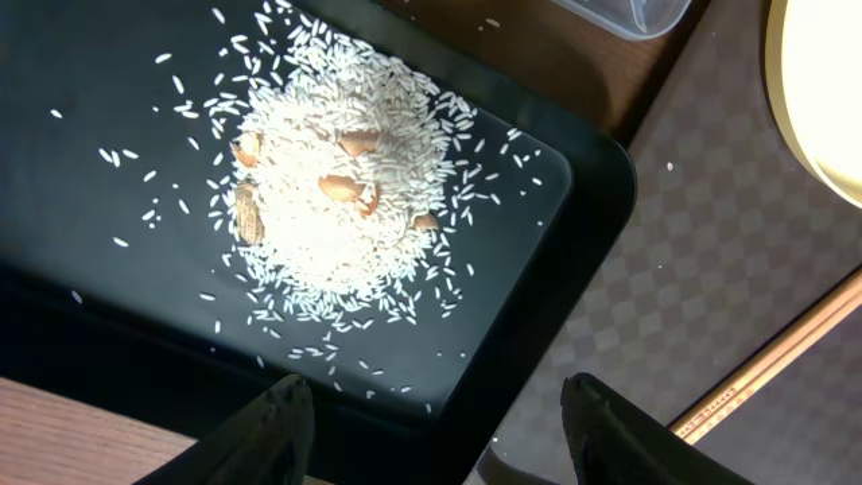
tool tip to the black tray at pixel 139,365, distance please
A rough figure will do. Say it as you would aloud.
one hundred sixty-six millimetres
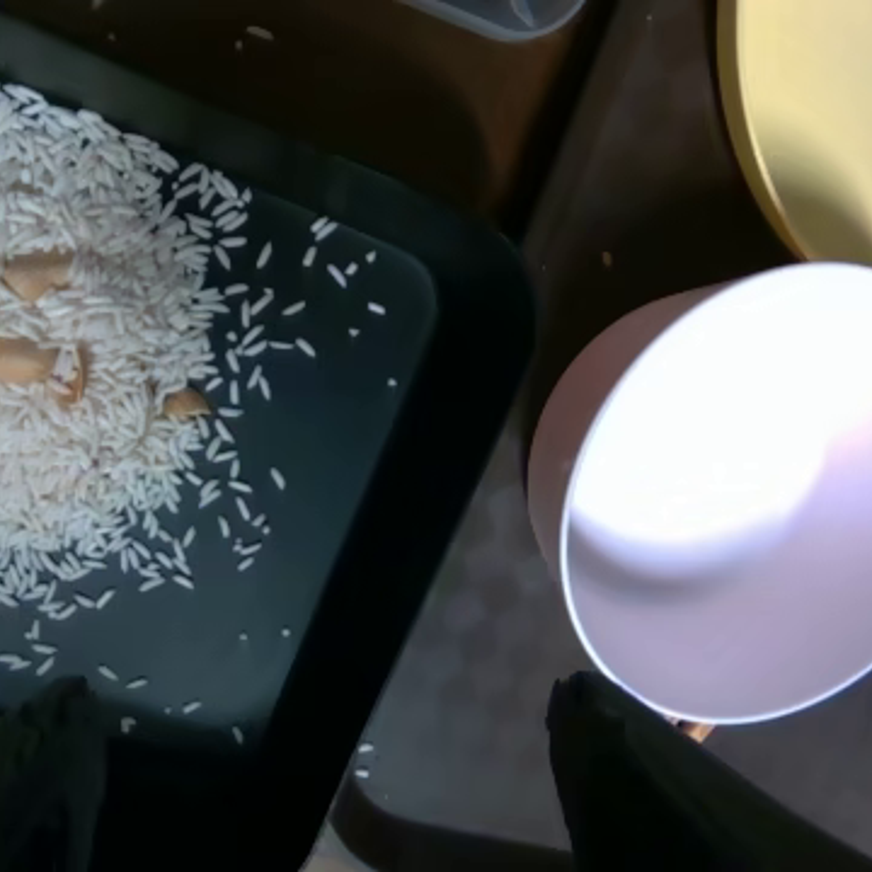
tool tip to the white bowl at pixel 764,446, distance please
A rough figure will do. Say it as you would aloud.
one hundred ninety-five millimetres
